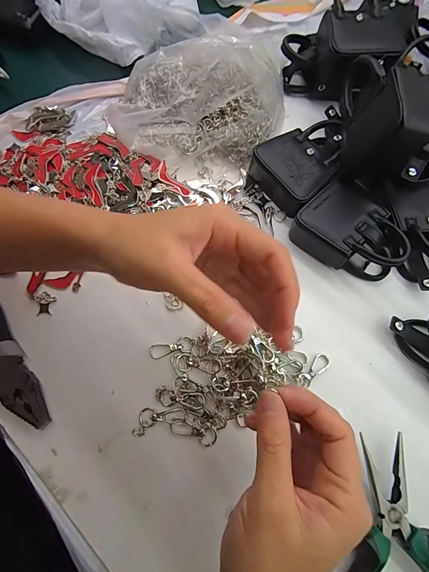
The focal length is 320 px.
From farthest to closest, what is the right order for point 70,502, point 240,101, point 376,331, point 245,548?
point 240,101 > point 376,331 > point 70,502 > point 245,548

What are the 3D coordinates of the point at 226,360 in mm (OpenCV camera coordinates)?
(10, 66, 280)

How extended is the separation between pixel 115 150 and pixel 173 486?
0.332m

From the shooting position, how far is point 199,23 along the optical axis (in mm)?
375

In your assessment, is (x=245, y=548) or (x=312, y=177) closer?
(x=245, y=548)

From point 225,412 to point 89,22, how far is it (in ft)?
1.526

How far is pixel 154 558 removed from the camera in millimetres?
238

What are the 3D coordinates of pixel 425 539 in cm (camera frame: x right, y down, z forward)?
(15.4, 18.5, 23.0)

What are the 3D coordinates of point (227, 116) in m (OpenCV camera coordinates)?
(0.014, -0.185, 0.346)

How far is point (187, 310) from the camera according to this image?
0.975 feet

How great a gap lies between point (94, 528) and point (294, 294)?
0.240 metres

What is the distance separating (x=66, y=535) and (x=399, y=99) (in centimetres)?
41.8

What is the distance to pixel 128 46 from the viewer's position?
1.208 feet

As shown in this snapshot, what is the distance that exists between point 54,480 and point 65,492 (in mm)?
12

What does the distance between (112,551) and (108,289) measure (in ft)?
0.689

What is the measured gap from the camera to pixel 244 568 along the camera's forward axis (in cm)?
15.9

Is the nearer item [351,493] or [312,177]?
[351,493]

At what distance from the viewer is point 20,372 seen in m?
0.264

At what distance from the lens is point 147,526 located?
0.247 metres

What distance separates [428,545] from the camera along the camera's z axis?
0.746ft

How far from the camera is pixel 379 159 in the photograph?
27.1cm

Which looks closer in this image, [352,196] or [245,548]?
[245,548]

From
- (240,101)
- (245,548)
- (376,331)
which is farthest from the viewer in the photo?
(240,101)
